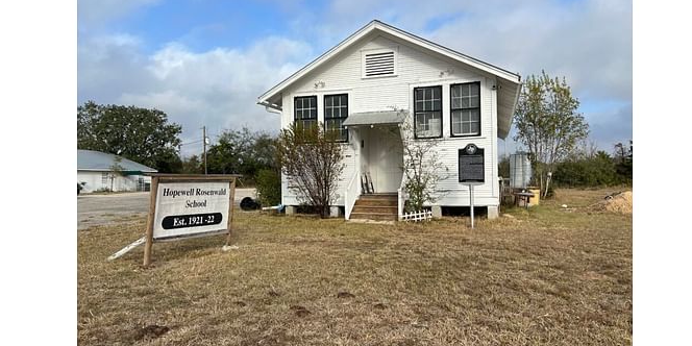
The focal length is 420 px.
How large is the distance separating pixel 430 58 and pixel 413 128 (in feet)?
6.39

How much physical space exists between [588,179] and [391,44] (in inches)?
832

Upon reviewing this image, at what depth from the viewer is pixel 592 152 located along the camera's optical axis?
26.4 m

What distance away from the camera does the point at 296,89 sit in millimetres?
12462

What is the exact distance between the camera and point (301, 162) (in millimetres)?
11412

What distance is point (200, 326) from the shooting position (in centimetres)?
326

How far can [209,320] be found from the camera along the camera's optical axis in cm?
340

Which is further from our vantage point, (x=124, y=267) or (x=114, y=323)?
(x=124, y=267)

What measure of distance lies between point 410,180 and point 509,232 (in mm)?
3094

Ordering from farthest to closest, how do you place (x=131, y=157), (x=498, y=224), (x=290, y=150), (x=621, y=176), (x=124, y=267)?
(x=131, y=157) > (x=621, y=176) > (x=290, y=150) > (x=498, y=224) > (x=124, y=267)

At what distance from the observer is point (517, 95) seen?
11.2 metres

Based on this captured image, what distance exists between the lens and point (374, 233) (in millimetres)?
8433

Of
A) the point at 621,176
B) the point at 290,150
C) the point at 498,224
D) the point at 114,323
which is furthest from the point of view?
the point at 621,176

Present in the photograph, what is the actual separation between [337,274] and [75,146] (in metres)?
3.91

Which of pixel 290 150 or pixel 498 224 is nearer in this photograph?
pixel 498 224

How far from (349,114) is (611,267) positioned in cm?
807

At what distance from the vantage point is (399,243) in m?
7.26

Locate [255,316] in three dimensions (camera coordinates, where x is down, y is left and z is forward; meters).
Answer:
(1.18, 0.74, 3.47)

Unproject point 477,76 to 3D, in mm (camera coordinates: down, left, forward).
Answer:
(-2526, -3456, 10841)

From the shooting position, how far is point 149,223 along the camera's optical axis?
553 centimetres

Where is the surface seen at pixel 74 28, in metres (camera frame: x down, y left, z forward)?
(-0.46, 0.87, 1.36)

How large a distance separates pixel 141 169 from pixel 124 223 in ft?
129

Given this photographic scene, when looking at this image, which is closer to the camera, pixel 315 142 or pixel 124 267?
pixel 124 267
